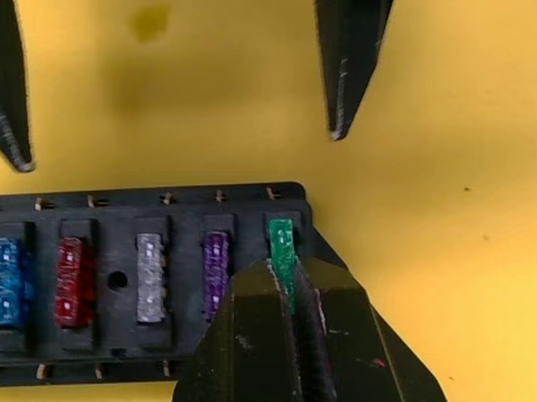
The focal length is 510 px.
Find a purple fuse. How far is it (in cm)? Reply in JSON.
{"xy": [220, 261], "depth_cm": 11.4}
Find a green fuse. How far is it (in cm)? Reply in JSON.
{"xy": [281, 229], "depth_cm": 11.6}
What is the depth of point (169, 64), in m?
0.15
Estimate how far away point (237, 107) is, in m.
0.15
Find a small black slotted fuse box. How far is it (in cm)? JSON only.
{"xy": [86, 285], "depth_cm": 11.5}
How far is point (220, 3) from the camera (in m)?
0.15
